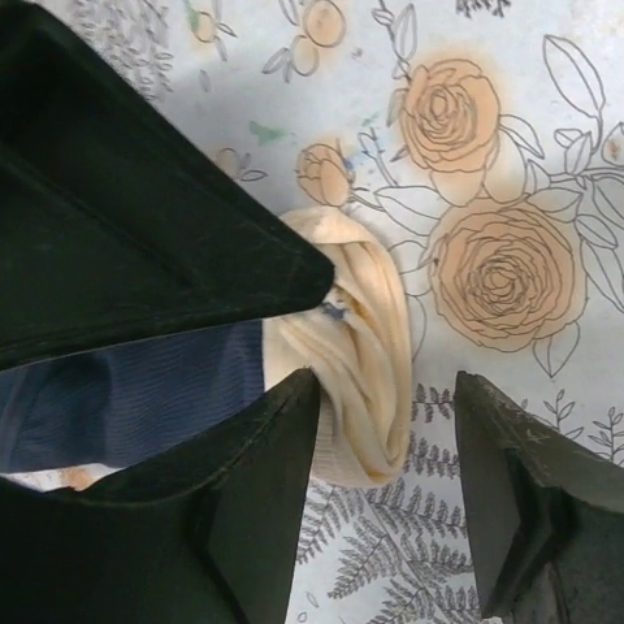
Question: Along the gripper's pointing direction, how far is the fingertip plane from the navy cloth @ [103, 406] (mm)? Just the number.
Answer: 17

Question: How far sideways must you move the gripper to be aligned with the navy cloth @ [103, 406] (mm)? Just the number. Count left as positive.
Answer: 97

